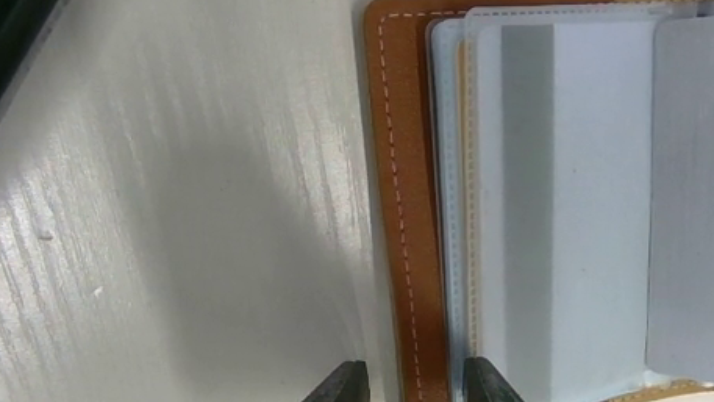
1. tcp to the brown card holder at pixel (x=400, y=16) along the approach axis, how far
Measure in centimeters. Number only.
4.0
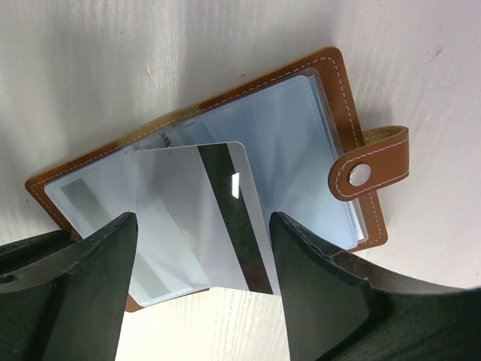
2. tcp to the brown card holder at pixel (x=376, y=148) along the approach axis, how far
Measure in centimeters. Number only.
1.2
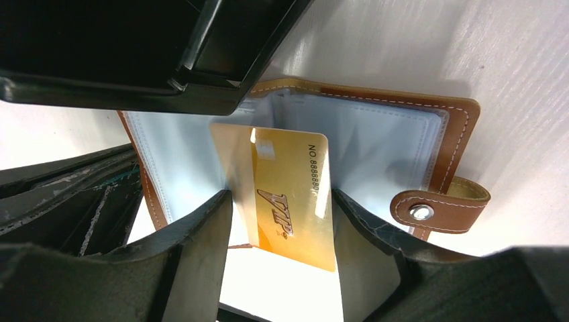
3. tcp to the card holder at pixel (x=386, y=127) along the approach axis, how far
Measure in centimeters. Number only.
0.6
